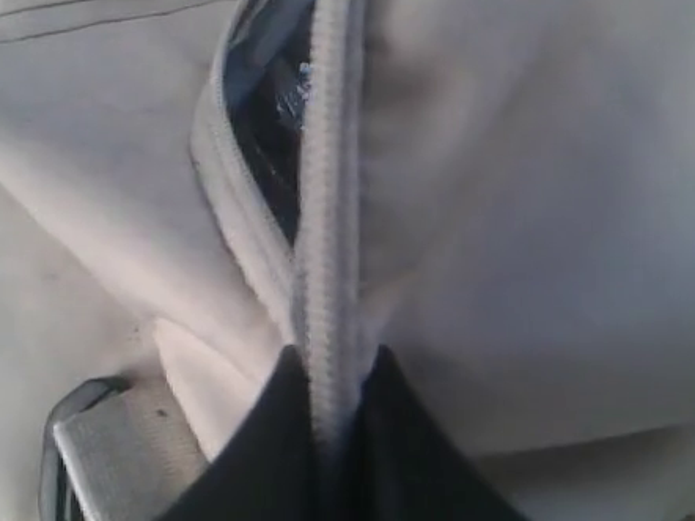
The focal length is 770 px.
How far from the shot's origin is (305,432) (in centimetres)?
9.4

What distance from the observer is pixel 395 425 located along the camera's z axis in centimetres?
9.3

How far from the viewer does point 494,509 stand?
0.08 metres

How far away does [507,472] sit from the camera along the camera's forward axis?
6.46 inches

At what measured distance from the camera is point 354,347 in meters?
0.10

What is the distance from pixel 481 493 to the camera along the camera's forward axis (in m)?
0.08
